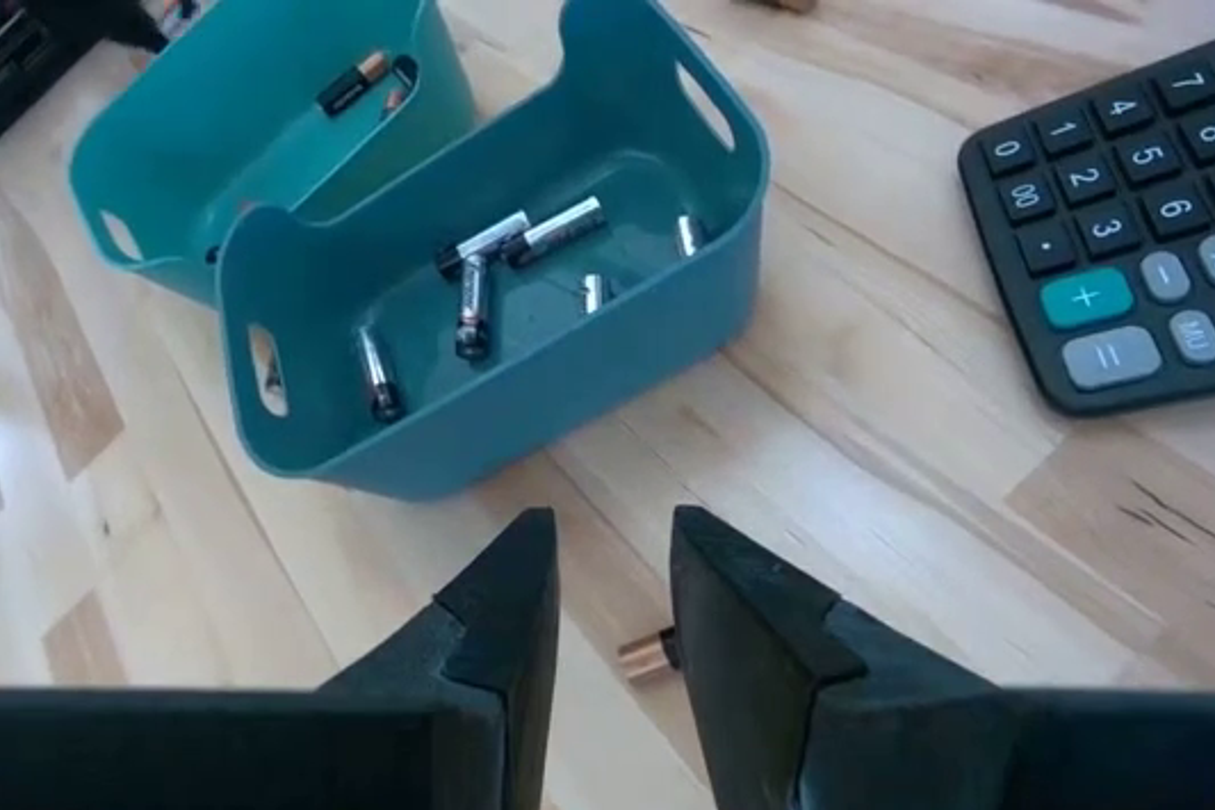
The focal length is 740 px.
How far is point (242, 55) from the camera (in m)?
0.42
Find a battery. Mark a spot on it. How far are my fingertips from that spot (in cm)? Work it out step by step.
Where the fingertips would meet: pixel (608, 545), depth ~ 10.9 cm
Battery: pixel (571, 224), depth ~ 33.0 cm
Ahead = object depth - fingertip depth = 33.0 - 10.9 = 22.1 cm
Right of the fingertips ~ 0.5 cm
Down from the fingertips ~ -10.5 cm
Total distance = sqrt(ahead**2 + right**2 + down**2) = sqrt(22.1**2 + 0.5**2 + (-10.5)**2) = 24.5 cm
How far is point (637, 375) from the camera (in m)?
0.27
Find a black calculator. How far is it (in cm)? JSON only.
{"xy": [1109, 179], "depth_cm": 23.9}
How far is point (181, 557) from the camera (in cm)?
36.0
